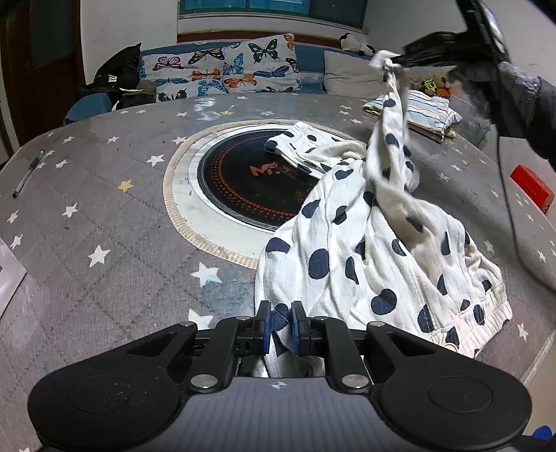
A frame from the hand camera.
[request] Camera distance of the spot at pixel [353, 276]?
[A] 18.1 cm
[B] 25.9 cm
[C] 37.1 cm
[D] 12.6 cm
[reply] A
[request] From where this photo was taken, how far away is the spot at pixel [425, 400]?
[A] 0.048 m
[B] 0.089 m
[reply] A
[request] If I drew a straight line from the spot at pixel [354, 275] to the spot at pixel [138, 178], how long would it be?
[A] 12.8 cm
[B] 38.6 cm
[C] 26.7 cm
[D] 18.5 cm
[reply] C
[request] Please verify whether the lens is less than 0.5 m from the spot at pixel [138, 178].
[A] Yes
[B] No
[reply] A
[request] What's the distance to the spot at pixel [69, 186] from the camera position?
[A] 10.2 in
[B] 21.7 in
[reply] A
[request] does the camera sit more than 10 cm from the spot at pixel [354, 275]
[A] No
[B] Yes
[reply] B
